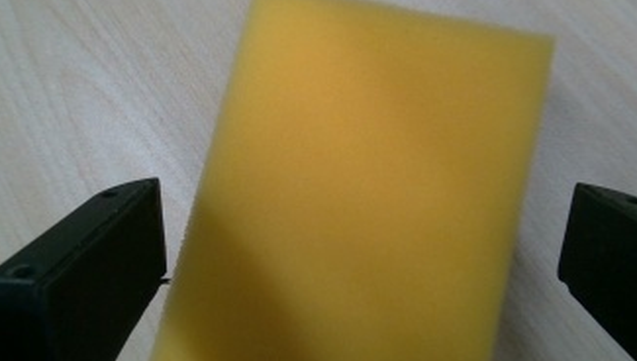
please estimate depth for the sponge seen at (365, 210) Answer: It's roughly 3.7 in from the lens.
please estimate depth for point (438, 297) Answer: It's roughly 3.6 in from the lens.
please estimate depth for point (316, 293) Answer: It's roughly 3.7 in from the lens.
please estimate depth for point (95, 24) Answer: It's roughly 5.4 in from the lens.
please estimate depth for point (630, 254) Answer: It's roughly 2.8 in from the lens.
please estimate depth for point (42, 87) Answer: It's roughly 5.4 in from the lens.
